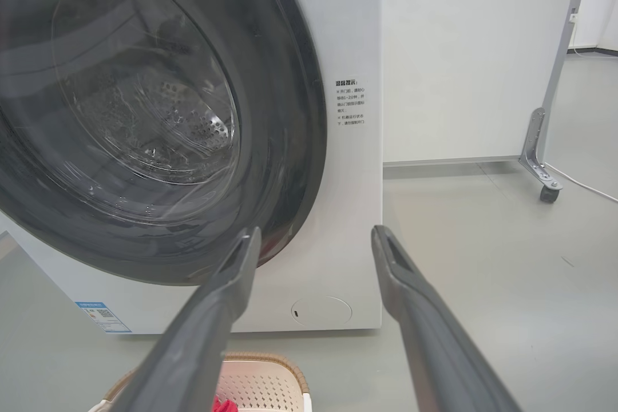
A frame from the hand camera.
### Is a gripper opening of 2.1 in too small to fit around the printed label?
No

### in this photo, which way does the washing machine at [171, 122] have to slide to end up at the printed label: right or left?
Right

### The printed label won't move. To reach it, does the basket at [263, 384] go up or down in the image?
Up

### With respect to the image's vertical axis, is the basket at [263, 384] displaced down or up from the washing machine at [171, 122]?
Down

